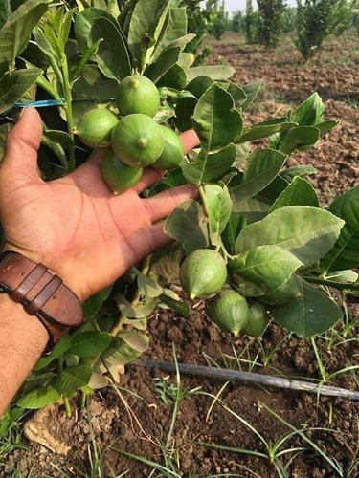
Judging from the image, the green leaf located at (x=294, y=232) is about 0.08 m long.
Of the two, the dry dirt clod located at (x=43, y=432) and the green leaf located at (x=294, y=232), the farther is the dry dirt clod.
As the crow flies, the green lemon located at (x=137, y=141) to the green leaf located at (x=294, y=232) is 0.13 m.
The z-distance from the camera to the green lemon located at (x=137, y=141) is 0.53 m.
The span of the green lemon located at (x=137, y=141) from edge to edge is 0.04 m.
The green leaf located at (x=294, y=232) is approximately 0.04 m in width.
The dry dirt clod located at (x=43, y=432) is roughly 0.05 m across.
